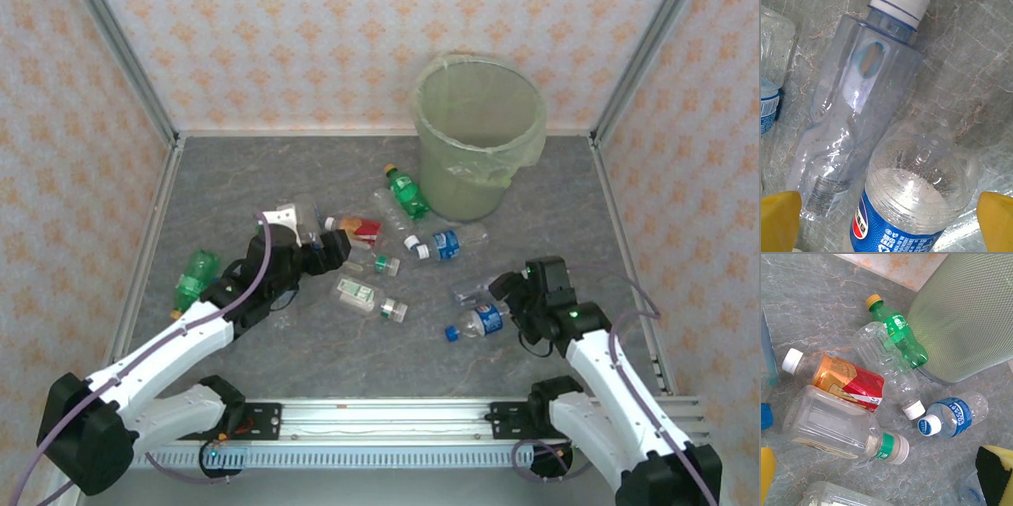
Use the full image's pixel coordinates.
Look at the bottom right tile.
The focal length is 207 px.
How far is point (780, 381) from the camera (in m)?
0.272
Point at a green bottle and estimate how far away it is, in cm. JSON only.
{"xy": [897, 330], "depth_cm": 35.8}
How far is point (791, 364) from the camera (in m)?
0.249
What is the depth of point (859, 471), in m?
0.273
